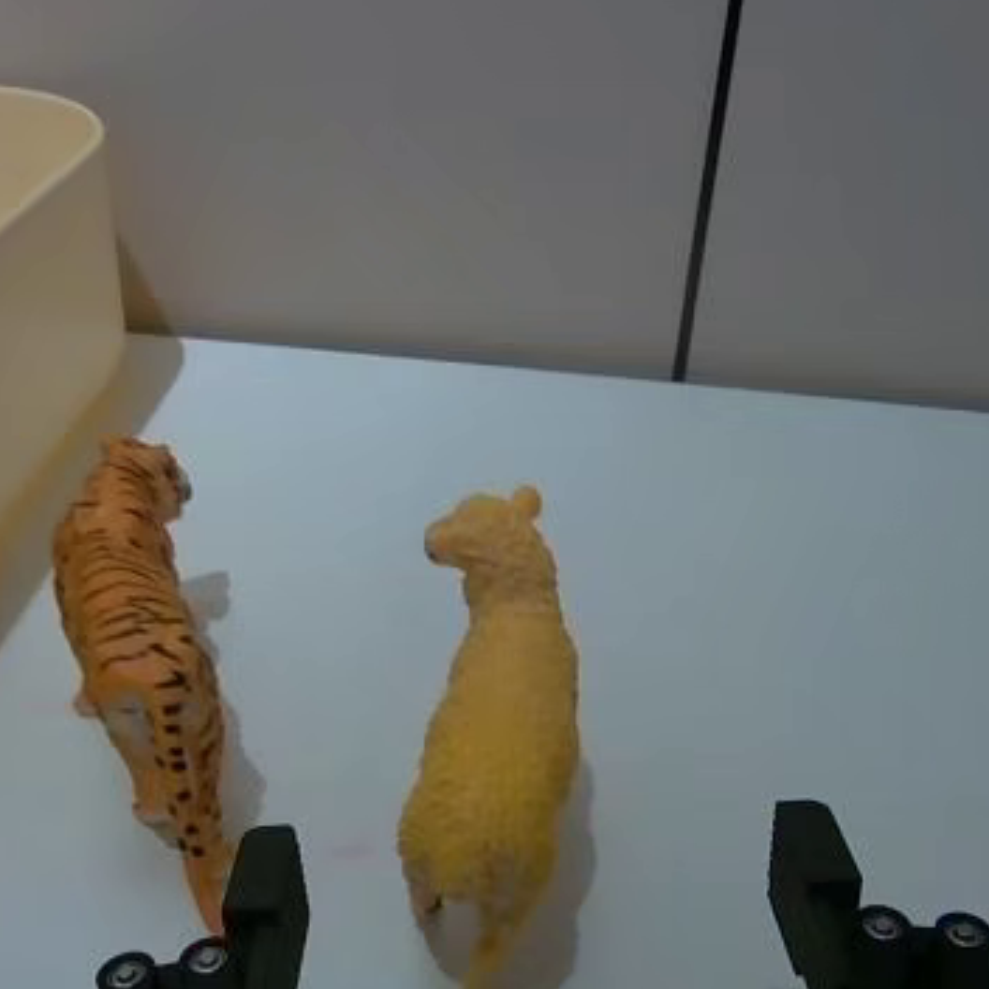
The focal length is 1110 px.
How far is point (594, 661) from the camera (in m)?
0.29
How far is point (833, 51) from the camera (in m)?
0.34
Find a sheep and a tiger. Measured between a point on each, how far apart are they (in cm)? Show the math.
Sheep: at (495, 726), depth ≈ 19.0 cm
Tiger: at (141, 642), depth ≈ 20.6 cm
Offset across the image ≈ 6.8 cm
Depth offset = 20.6 - 19.0 = 1.6 cm
Distance = √(offset across the image² + depth offset²) = √(6.8² + 1.6²) = 7.0 cm
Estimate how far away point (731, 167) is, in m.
0.36
